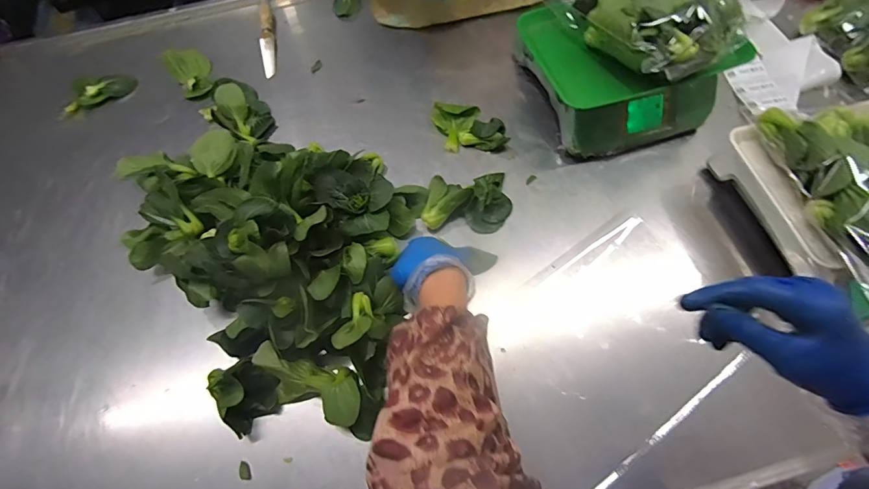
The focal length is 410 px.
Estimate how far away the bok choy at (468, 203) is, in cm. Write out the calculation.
Edge pixels: (421, 211), (512, 205)
True size ≈ 13.7 cm
Apparent size = sqrt((512 - 421)^2 + (211 - 205)^2) = 91 px
Distance = focal length * true size / apparent size = 410 * 13.7 / 91 = 61.7 cm
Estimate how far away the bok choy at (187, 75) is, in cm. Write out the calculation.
Edge pixels: (170, 49), (202, 97)
True size ≈ 11.2 cm
Apparent size = sqrt((202 - 170)^2 + (97 - 49)^2) = 58 px
Distance = focal length * true size / apparent size = 410 * 11.2 / 58 = 79.2 cm
